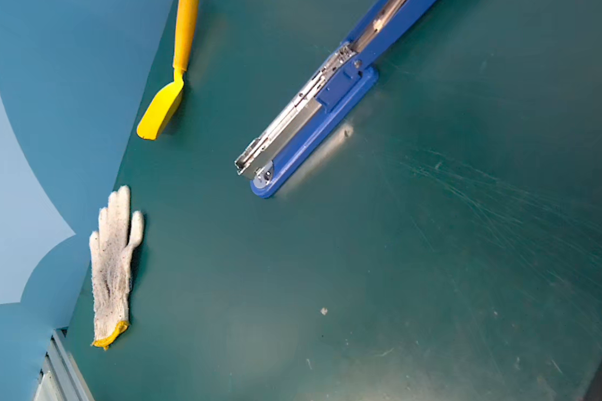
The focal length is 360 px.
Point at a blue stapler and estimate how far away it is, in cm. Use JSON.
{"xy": [341, 82], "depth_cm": 28.2}
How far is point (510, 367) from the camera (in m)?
0.20
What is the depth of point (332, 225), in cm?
29.0
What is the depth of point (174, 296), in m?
0.42
